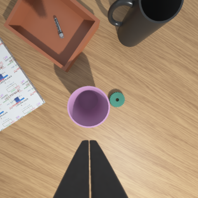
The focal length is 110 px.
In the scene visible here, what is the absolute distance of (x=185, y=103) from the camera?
0.332 meters

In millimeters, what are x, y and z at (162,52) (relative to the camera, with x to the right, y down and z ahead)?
(159, -120, 302)

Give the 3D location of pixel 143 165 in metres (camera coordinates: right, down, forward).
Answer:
(0.131, 0.199, 0.350)

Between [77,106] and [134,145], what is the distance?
206mm

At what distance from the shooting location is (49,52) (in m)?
0.264

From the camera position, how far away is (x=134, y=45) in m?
0.282

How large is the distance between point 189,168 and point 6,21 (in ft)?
2.039

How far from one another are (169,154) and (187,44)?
30.6cm

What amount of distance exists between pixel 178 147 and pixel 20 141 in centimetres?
46.2

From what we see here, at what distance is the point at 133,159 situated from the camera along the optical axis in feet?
1.124

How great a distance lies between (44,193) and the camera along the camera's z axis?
0.329 metres

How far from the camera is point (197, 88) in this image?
0.329 metres

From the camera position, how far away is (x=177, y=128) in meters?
0.342

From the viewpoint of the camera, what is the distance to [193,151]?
359mm

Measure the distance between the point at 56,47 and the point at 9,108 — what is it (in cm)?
20.4

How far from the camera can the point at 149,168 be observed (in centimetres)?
35.4

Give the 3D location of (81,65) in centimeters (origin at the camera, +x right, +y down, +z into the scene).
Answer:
(-4.9, -8.8, 28.2)
